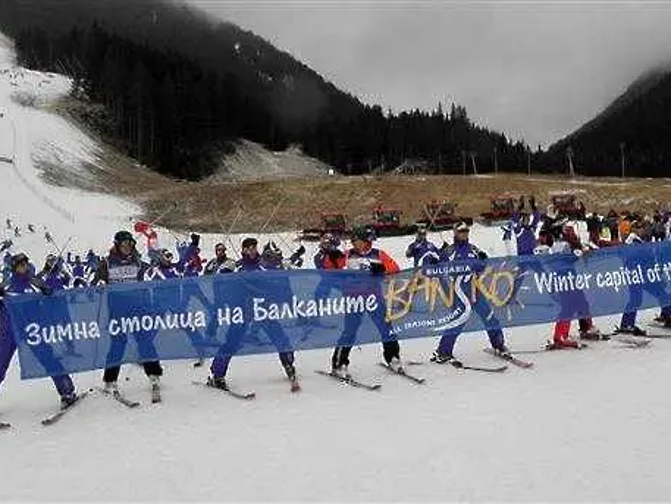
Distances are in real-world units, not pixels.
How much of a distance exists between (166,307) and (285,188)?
4623cm

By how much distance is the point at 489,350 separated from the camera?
418 inches

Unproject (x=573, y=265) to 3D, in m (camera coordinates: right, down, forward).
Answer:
(3.42, 0.19, 10.70)

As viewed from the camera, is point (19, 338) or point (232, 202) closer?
point (19, 338)

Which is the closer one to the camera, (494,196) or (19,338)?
(19,338)

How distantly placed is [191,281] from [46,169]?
173ft

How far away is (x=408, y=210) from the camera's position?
157 ft

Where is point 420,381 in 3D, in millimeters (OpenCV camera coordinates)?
(1016, 1541, 8967)

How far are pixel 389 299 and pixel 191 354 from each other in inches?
102

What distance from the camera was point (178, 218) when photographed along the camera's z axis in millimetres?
49180

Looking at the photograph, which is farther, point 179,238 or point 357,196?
point 357,196

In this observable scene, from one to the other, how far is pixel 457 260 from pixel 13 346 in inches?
219

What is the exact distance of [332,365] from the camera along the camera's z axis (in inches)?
387

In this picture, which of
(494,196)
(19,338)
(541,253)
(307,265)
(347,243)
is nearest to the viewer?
(19,338)

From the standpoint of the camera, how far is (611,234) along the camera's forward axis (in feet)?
68.0

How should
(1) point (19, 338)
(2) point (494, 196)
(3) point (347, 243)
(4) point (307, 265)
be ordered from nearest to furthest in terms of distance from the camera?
(1) point (19, 338), (4) point (307, 265), (3) point (347, 243), (2) point (494, 196)

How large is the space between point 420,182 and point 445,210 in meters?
13.4

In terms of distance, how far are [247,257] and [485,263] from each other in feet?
10.5

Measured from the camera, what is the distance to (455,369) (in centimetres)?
962

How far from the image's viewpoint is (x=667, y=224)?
2164 centimetres

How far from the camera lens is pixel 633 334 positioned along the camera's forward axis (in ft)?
36.3

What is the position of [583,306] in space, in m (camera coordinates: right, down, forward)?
(3.57, 0.78, 10.69)

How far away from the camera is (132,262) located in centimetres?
973
